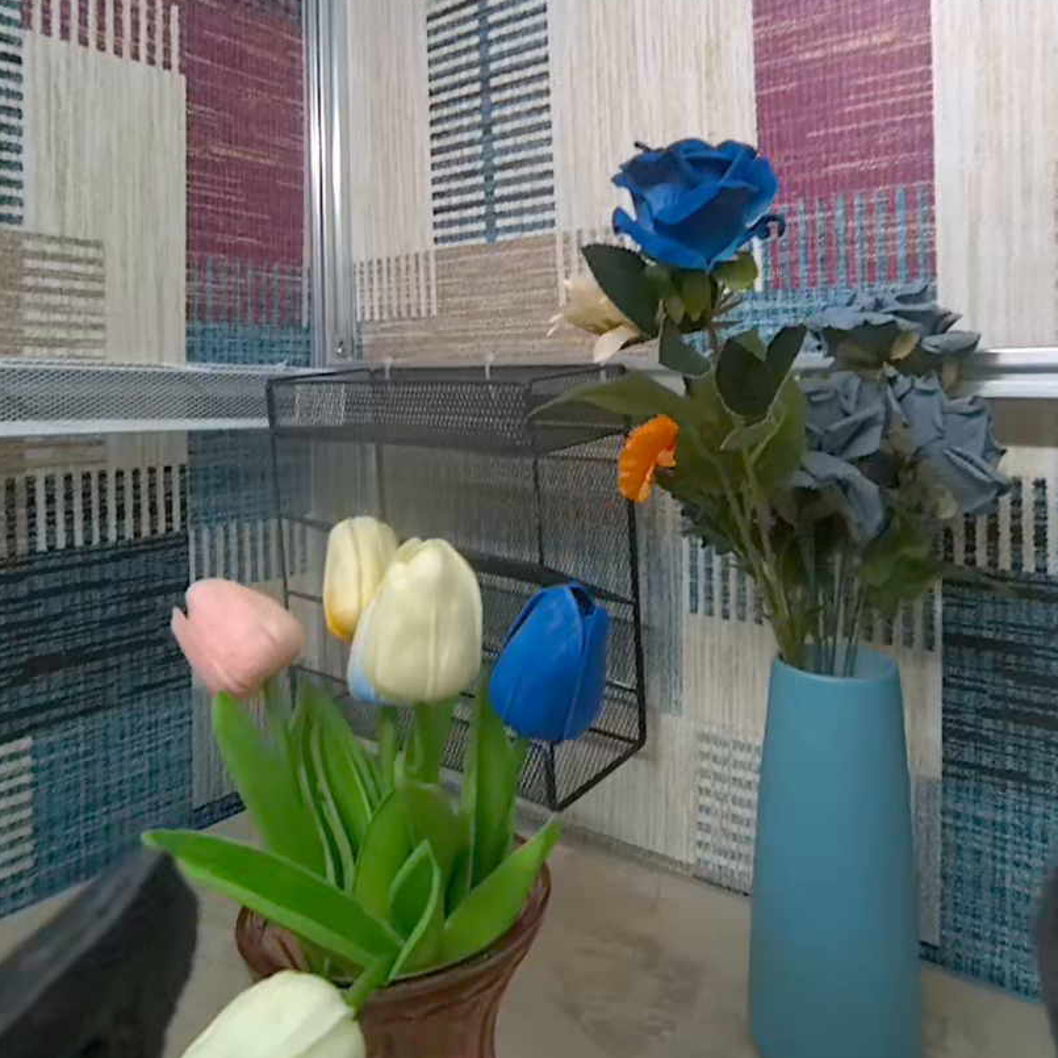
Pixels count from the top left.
### Pulled directly away from the camera, would the tall blue vase lead the way ahead of the blue tulip at <552, 663>?
yes

### Numbering them 1 and 2 from the right in this photo, which gets number 1, the pale tulip at <412, 657> or the tall blue vase?
the tall blue vase

### Photographed from the same distance, which would take up more pixels in the image, the tall blue vase or the pale tulip at <412, 657>?
the tall blue vase

### If the pink tulip at <237, 635> were pushed to the right in the image, would it end up nearer the photo's centre?
yes

### Moving the tall blue vase the least distance sideways to touch a side border, which border, right or left, would it touch?
right

### Split the photo with one vertical cut so the pink tulip at <237, 635> and the pale tulip at <412, 657> land in different parts: is the pink tulip at <237, 635> in the left or right part?
left

